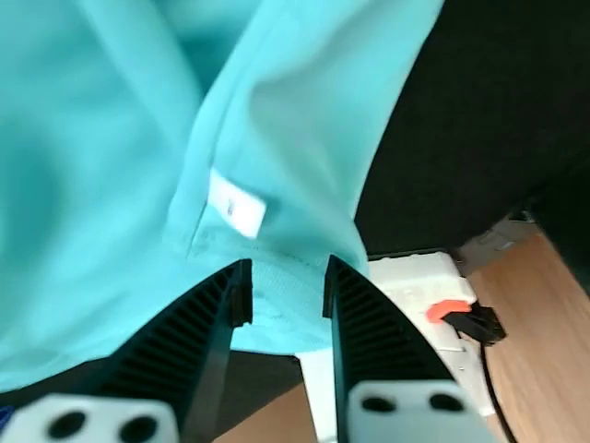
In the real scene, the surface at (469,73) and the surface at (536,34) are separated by 2.2 cm, point to point.
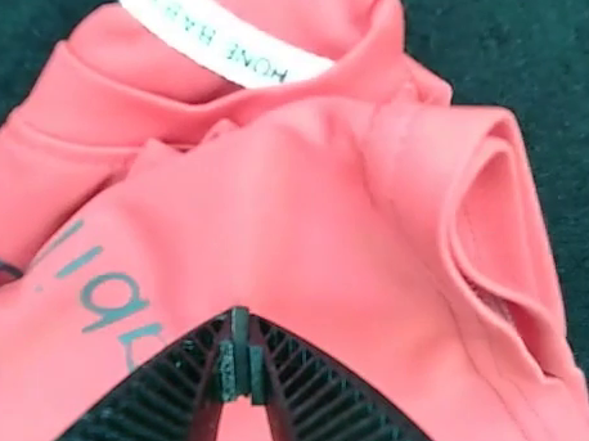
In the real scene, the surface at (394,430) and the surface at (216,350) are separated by 4.1 cm, point to point.
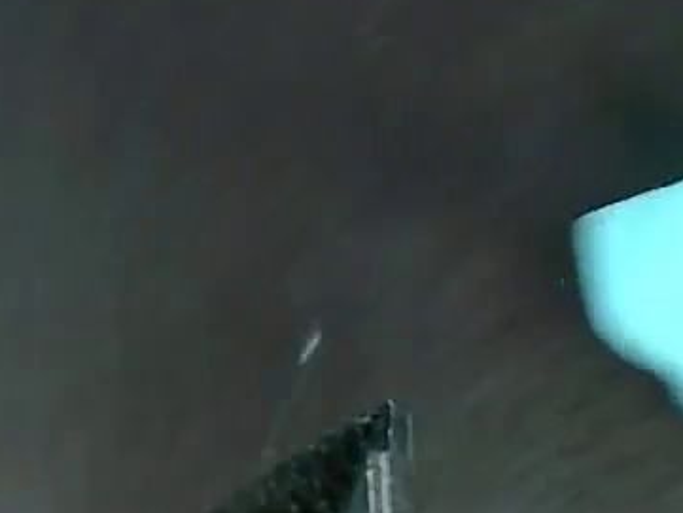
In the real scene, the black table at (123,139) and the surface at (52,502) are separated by 11.0 cm, point to point.
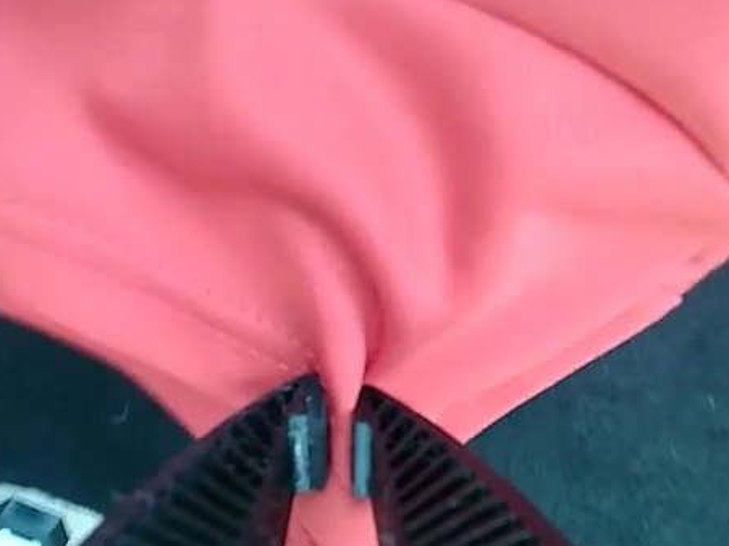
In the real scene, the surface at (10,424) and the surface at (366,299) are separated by 9.5 cm, point to point.
